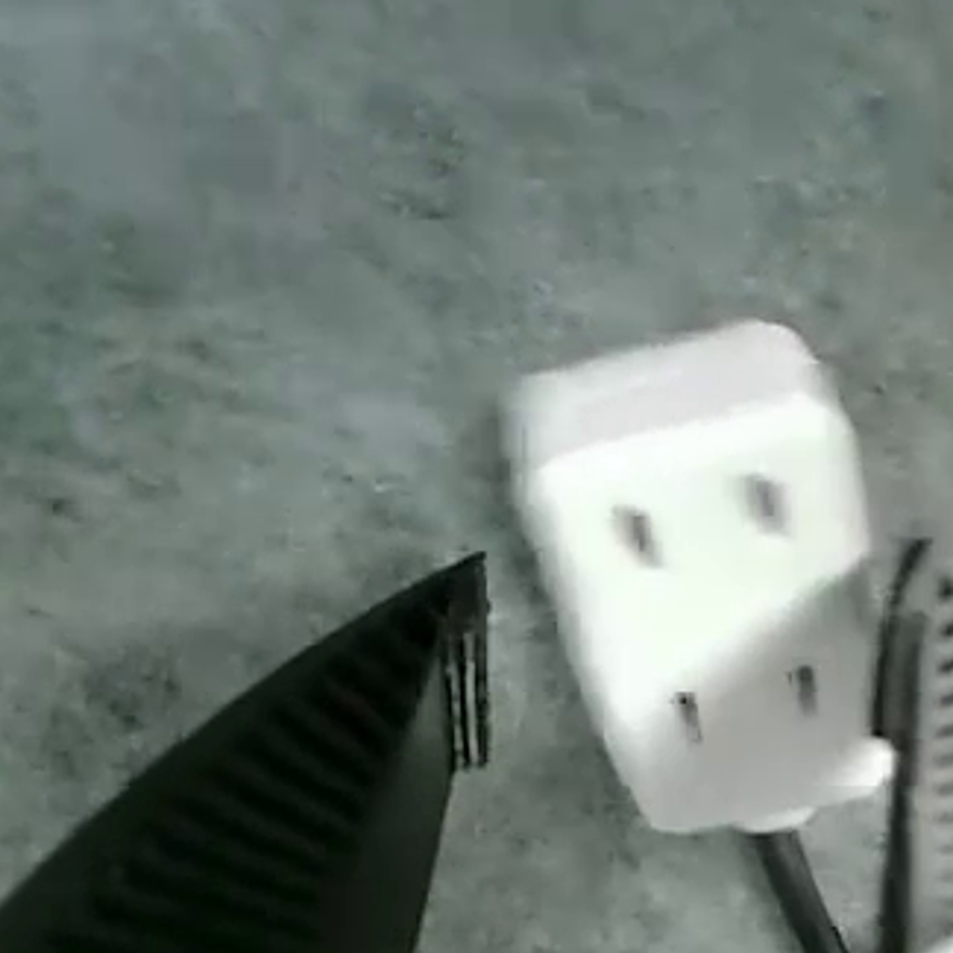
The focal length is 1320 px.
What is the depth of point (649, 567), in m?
0.119
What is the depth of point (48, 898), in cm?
8.3
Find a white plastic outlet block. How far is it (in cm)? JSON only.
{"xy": [690, 470], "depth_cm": 11.6}
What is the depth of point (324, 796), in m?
0.098
